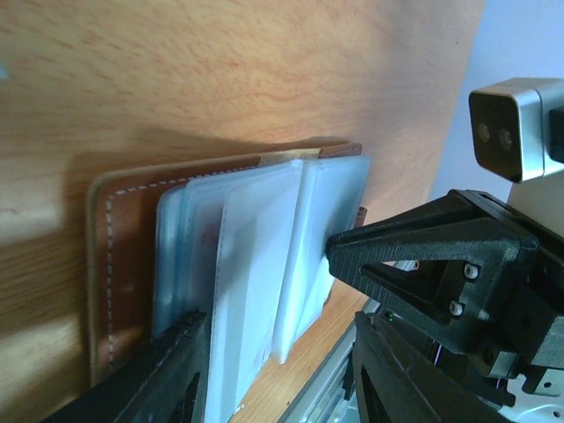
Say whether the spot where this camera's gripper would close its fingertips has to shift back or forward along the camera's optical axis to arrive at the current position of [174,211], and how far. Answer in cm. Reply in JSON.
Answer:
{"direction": "back", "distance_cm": 1.8}

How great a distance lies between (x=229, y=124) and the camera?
10.1 cm

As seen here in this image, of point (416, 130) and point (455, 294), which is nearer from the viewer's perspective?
point (455, 294)

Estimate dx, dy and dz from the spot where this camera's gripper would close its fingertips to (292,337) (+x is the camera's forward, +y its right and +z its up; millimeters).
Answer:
(71, 6, -28)

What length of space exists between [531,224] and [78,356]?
191 millimetres

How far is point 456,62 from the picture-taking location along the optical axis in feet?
1.439

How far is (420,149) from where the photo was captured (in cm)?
39.7

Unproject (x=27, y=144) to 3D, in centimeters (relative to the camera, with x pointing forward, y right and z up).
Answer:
(5.8, -4.3, 1.1)

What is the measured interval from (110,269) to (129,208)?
1.4 centimetres

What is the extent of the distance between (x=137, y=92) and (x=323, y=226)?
10.9 centimetres

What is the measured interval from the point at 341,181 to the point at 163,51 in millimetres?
107

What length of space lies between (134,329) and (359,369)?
6.1cm

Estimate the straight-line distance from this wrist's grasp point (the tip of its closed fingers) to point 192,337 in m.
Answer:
0.025

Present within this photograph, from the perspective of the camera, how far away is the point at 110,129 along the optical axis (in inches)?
2.77

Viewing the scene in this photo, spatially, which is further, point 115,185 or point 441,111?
point 441,111

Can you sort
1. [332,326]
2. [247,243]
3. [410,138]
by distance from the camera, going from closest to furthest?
[247,243] → [332,326] → [410,138]

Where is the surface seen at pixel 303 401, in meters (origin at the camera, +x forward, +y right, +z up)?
(0.285, 0.020, -0.160)

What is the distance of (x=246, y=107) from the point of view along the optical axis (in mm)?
106

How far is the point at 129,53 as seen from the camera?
69 mm

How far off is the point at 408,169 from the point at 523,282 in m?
0.231

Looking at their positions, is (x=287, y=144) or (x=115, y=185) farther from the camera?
(x=287, y=144)

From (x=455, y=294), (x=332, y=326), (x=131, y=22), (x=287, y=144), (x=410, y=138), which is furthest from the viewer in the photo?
(x=410, y=138)

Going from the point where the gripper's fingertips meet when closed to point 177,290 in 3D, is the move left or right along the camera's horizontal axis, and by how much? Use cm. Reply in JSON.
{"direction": "left", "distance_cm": 2.6}

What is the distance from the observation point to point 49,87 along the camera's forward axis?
0.193 feet

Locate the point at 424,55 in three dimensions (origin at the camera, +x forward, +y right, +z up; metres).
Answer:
(0.283, 0.120, 0.127)

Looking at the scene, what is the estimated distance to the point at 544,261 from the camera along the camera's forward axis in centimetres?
14.7

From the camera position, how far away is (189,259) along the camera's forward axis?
0.281 ft
